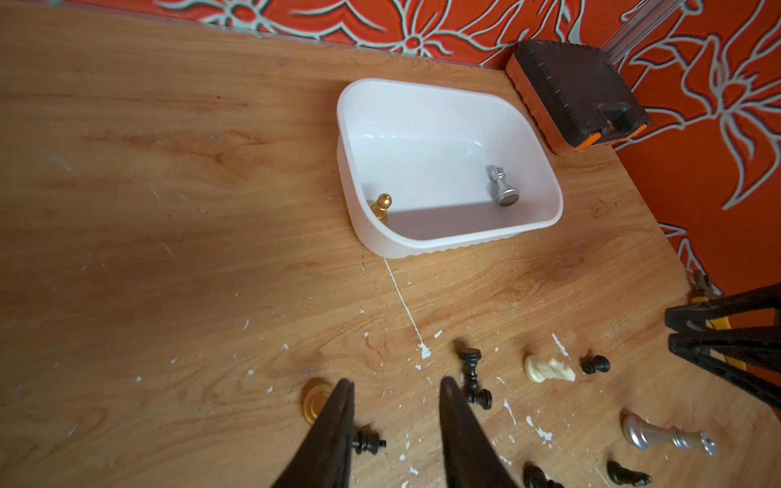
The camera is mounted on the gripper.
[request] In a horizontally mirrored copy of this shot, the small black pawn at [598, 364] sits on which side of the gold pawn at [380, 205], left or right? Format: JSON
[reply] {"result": "left"}
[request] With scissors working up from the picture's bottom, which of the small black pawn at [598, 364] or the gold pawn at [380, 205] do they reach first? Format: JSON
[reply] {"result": "the small black pawn"}
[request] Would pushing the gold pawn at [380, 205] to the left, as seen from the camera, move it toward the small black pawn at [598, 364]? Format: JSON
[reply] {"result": "no"}
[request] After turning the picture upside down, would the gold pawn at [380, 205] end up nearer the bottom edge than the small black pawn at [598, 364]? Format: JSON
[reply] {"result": "yes"}
